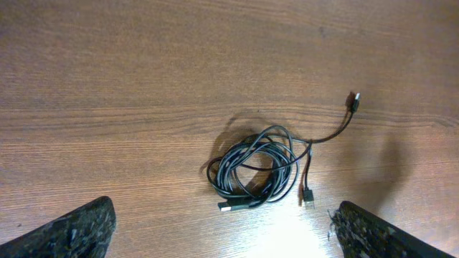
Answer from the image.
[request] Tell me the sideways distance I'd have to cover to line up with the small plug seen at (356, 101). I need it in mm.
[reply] 211 mm right
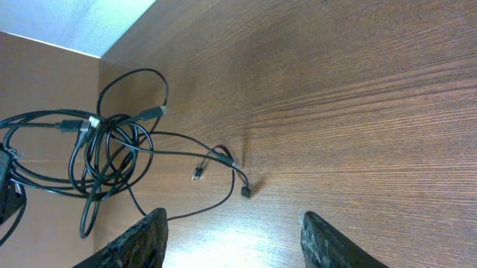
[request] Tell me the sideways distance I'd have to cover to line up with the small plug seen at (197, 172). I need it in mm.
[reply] 79 mm left
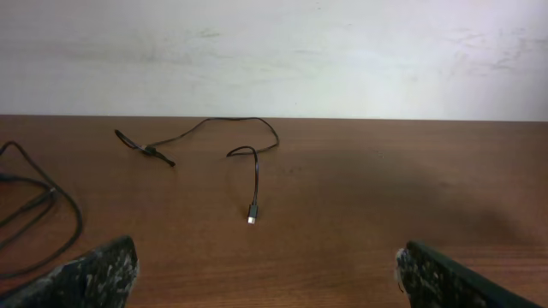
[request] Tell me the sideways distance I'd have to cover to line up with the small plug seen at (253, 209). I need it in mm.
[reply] 26 mm left
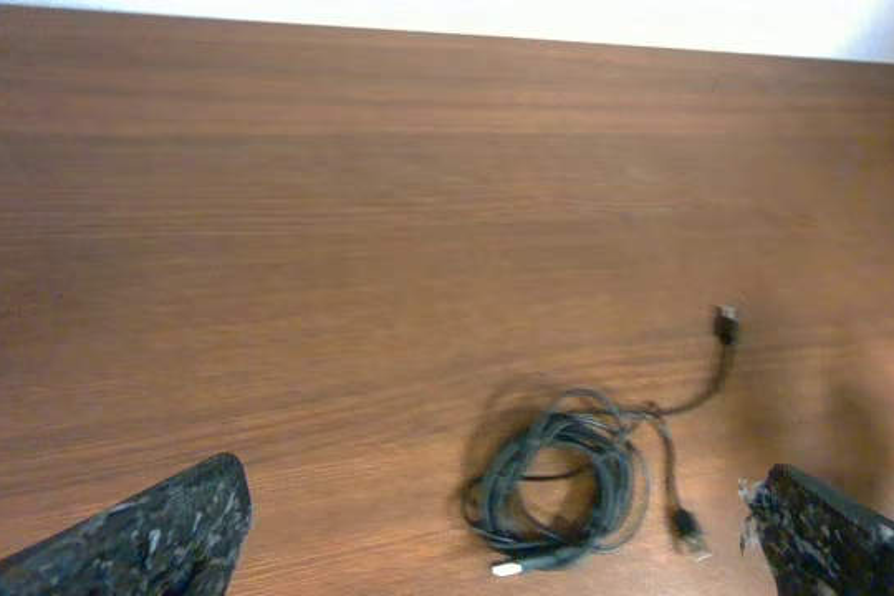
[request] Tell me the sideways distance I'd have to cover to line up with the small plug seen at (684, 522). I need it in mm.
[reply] 119 mm right
